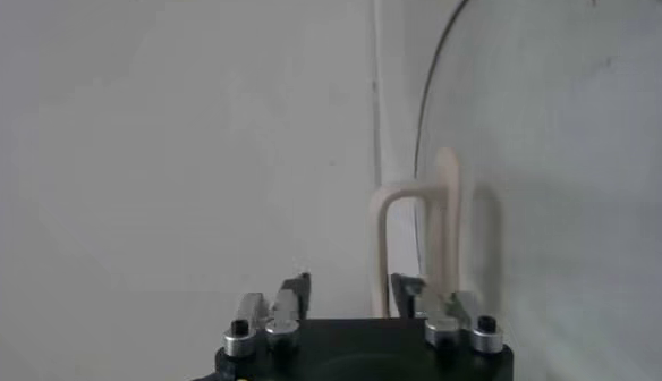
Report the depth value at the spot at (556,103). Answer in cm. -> ~15.6 cm
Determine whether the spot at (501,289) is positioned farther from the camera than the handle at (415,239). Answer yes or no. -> no
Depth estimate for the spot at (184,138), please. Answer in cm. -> ~53.5 cm
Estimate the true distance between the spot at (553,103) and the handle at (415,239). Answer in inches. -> ~9.6 in
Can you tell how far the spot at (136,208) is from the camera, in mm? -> ~544 mm
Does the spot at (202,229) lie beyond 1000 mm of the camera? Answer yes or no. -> no
